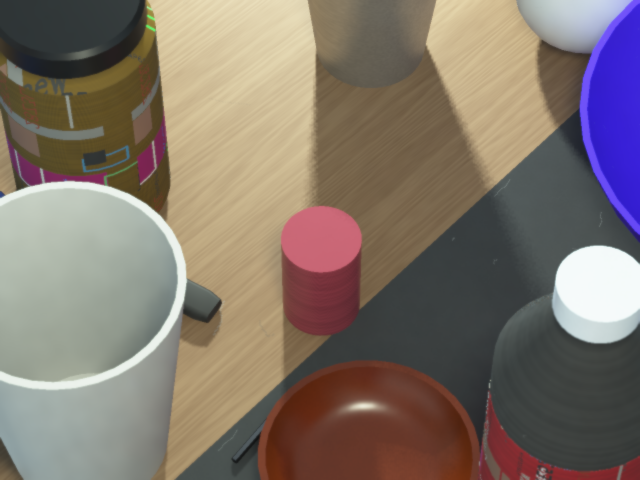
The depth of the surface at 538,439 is 72 cm.
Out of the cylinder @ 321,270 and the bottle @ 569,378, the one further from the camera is the cylinder.
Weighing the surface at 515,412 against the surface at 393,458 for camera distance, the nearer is the surface at 515,412.
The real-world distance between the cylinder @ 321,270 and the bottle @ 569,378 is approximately 17 cm.
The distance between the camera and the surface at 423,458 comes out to 84 cm.
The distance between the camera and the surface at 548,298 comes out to 72 cm.
